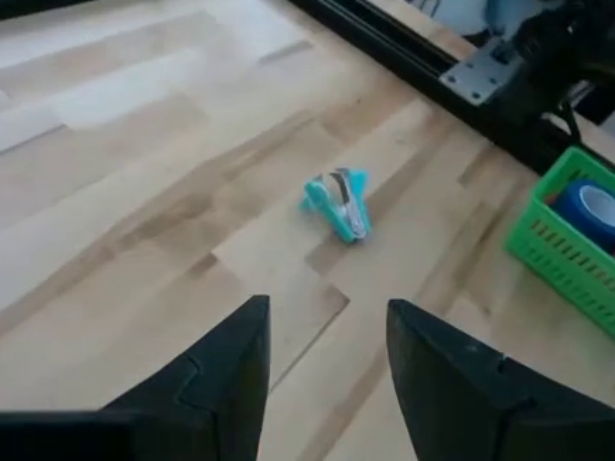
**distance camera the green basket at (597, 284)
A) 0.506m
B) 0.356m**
B

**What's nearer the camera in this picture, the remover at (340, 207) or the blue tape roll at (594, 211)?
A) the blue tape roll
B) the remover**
B

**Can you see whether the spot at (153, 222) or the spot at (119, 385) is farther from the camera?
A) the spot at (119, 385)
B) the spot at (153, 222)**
B

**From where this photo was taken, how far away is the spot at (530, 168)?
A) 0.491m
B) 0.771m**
A

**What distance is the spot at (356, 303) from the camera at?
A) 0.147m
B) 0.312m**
B

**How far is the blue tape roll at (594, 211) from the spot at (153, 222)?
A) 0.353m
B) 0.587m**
A

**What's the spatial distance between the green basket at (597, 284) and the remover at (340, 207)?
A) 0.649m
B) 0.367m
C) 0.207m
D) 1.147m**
C

